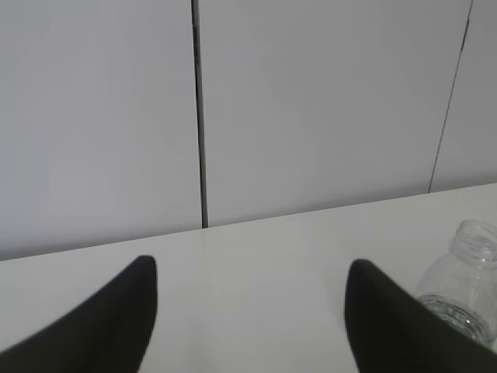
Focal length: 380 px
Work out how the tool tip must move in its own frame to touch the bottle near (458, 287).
Right by 0.143 m, then down by 0.098 m, then forward by 0.122 m.
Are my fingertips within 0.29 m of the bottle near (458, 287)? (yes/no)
Yes.
